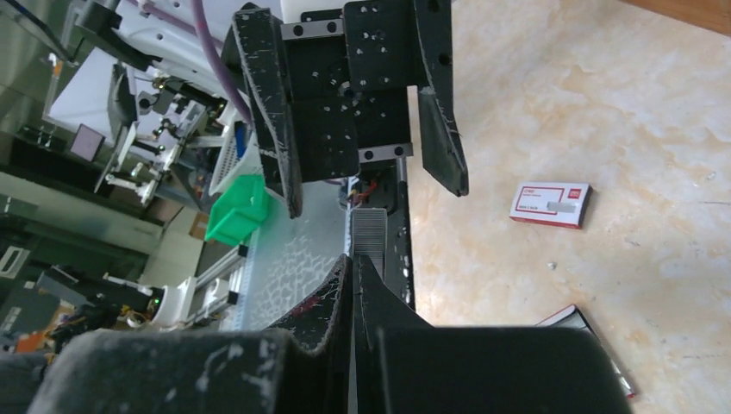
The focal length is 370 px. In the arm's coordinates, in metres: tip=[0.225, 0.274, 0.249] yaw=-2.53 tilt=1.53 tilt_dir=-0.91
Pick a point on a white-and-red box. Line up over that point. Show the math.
White-and-red box: pixel (549, 203)
Where the gripper would land: (588, 365)
Gap right in the picture ≈ 0.017 m (as if seen from straight overhead; perspective puts the point's pixel left of the landing spot)
Gap up in the picture ≈ 0.138 m
Picture right, in the arm's axes = (cos(yaw), sin(yaw)) = (cos(-2.53), sin(-2.53)) = (-0.819, -0.574)
Picture up, in the arm's axes = (-sin(yaw), cos(yaw)) = (0.574, -0.819)
Move = gap right * picture right + gap up * picture up = 0.017 * (-0.819, -0.574) + 0.138 * (0.574, -0.819) = (0.065, -0.123) m
Target = tip + move = (0.225, 0.274) + (0.065, -0.123) = (0.290, 0.151) m
Length of the move = sqrt(0.065^2 + (-0.123)^2) = 0.139 m
Lined up before moving (within 0.02 m)? 0.139 >= 0.02, so no
